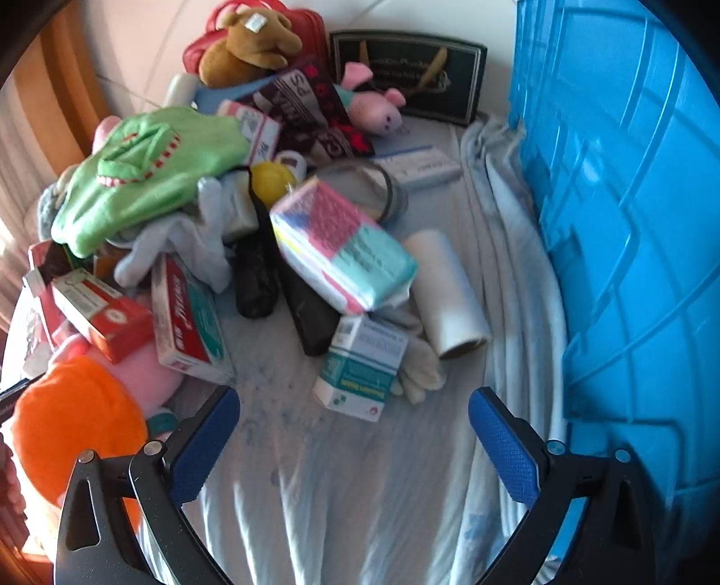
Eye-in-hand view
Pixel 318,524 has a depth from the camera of 0.141 m.
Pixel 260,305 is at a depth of 0.211 m.
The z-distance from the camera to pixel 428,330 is 0.187 m.
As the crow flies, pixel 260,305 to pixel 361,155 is 0.229 m.
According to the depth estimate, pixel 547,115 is 0.143 m from the camera.
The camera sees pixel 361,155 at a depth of 0.312 m.
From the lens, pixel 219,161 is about 0.169 m away.
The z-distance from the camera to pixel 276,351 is 0.209 m.
